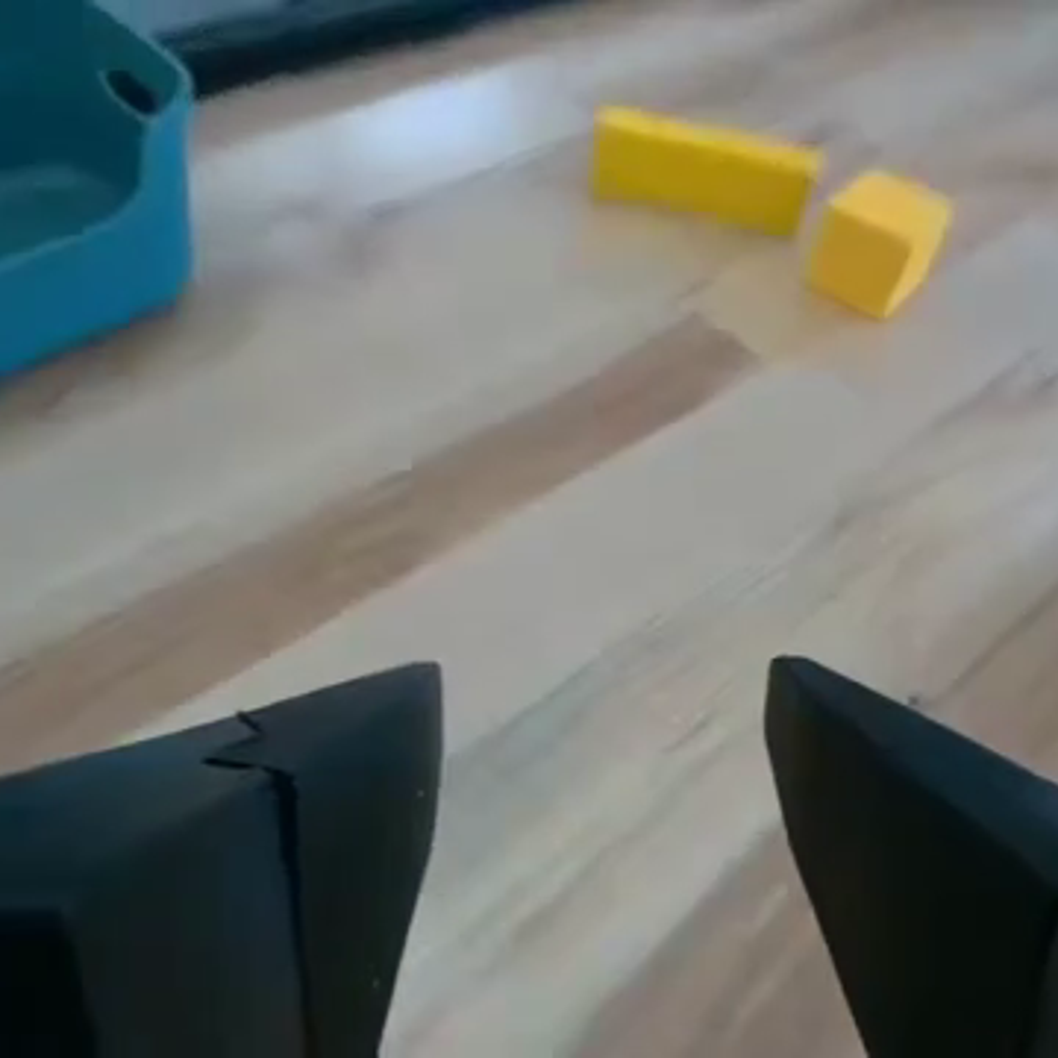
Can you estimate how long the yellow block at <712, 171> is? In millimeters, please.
Around 73 mm
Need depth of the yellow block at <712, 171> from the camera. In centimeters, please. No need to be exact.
Around 32 cm
